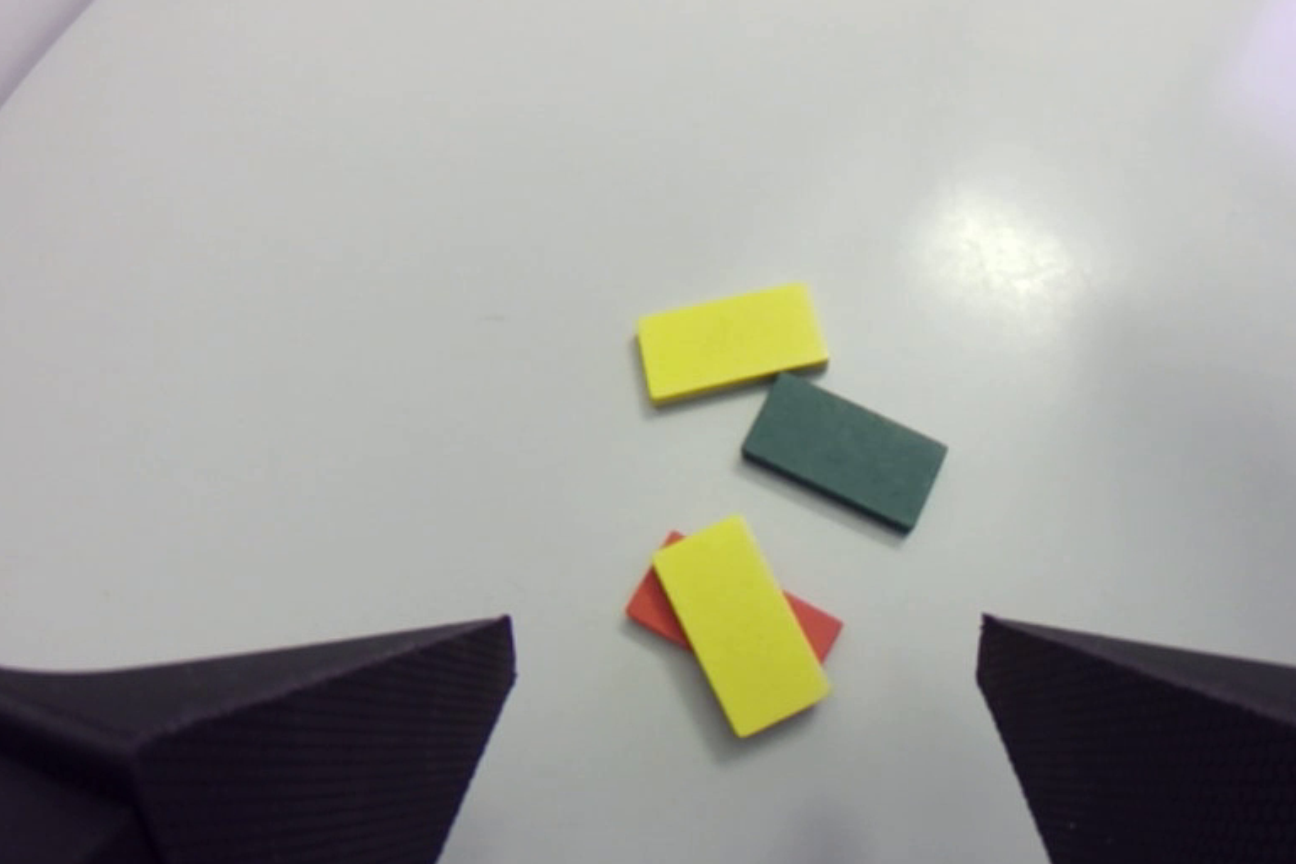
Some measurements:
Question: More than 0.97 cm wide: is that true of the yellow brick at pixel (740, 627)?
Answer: yes

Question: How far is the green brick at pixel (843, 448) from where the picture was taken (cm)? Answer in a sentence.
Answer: The green brick at pixel (843, 448) sits 16.8 cm from the camera.

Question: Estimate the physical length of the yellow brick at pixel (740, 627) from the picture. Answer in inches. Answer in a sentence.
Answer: The object referred to as the yellow brick at pixel (740, 627) is roughly 1.6 in long.

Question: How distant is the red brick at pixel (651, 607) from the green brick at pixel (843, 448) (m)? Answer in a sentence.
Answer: Between the green brick at pixel (843, 448) and the red brick at pixel (651, 607), the distance is 0.054 m.

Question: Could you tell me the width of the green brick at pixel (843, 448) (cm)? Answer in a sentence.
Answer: A grasp on the green brick at pixel (843, 448) requires a jaw opening of about 2.2 cm.

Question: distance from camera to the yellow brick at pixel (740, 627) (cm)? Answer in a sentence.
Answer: From the viewpoint of this photo, the yellow brick at pixel (740, 627) is 15.2 cm away.

